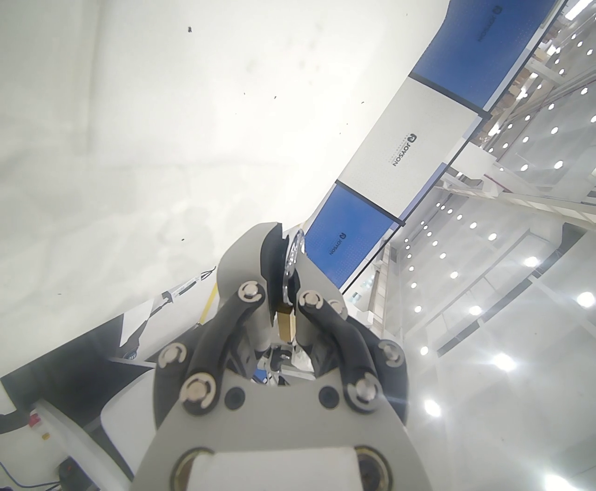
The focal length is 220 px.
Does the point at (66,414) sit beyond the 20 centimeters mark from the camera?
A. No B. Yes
B
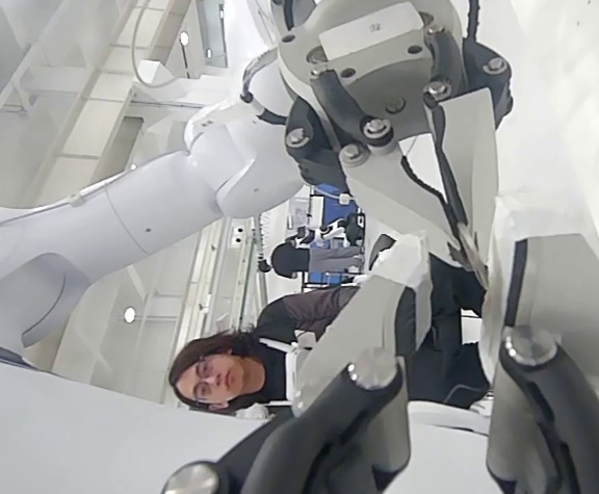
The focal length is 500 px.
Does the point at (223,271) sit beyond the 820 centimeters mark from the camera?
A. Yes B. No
B
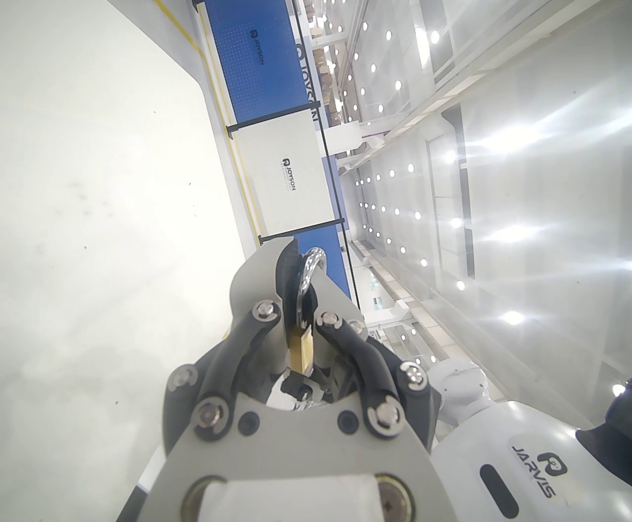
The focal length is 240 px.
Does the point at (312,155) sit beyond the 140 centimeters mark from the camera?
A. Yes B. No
A
